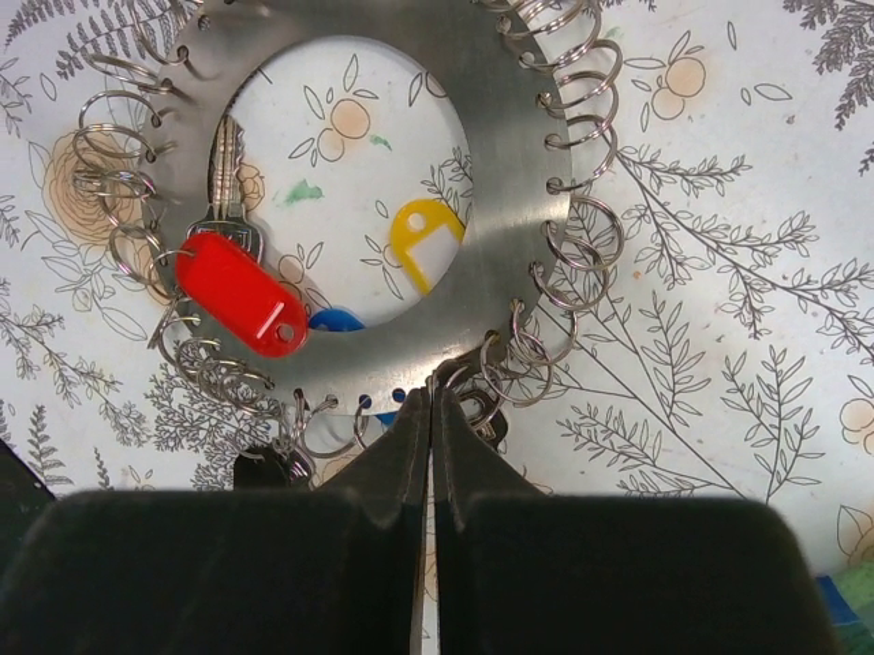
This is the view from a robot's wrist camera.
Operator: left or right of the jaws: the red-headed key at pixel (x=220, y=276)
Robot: left
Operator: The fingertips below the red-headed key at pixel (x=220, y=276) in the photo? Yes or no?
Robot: yes
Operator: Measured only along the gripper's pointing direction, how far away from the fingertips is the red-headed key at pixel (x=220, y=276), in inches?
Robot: around 1.6 in
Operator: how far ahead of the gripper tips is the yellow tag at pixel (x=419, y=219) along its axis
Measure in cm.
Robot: around 5.0 cm
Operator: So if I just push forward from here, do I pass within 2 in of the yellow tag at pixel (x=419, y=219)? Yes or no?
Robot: yes
